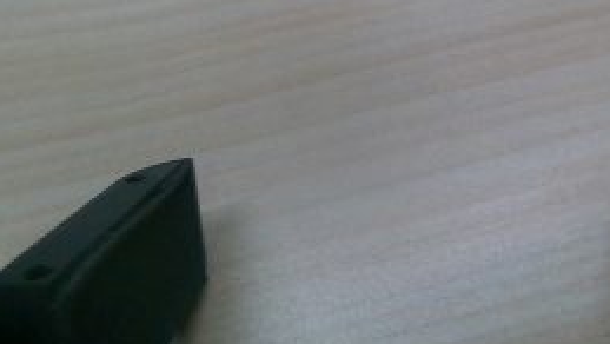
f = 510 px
**Question:** Measure the spot at pixel [356, 126] to the spot at pixel [189, 38], straight line. Answer in m. Just the number.
**Answer:** 0.049

**Question:** Tell me whether the spot at pixel [554, 312] is closer to the camera than the spot at pixel [356, 126]. Write 1 for yes and 0 for no.
**Answer:** 1

**Question:** Tell me if the spot at pixel [227, 50] is beyond 0.06 m from the camera. Write 1 for yes and 0 for no.
**Answer:** 1

**Question:** For this photo, is the spot at pixel [255, 220] or the spot at pixel [189, 38] closer to the camera?
**Answer:** spot at pixel [255, 220]

**Question:** Camera-to-spot at pixel [472, 123] range, in m? Just the number.
**Answer:** 0.110

**Question:** What is the distance between the spot at pixel [554, 312] and the spot at pixel [465, 111], measured point to point, in m? Just the number.
**Answer:** 0.046

